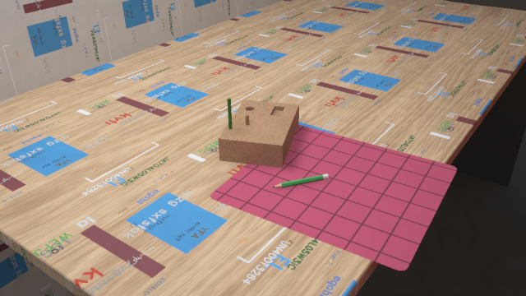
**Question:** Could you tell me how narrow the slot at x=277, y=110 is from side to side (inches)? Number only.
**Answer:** 0.9

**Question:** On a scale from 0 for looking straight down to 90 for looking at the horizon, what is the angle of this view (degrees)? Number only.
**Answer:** 60

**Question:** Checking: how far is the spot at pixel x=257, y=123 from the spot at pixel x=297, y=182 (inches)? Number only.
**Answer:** 6.8

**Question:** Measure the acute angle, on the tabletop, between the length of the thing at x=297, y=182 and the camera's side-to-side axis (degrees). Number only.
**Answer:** 18

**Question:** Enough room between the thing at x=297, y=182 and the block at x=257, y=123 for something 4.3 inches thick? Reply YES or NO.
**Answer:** NO

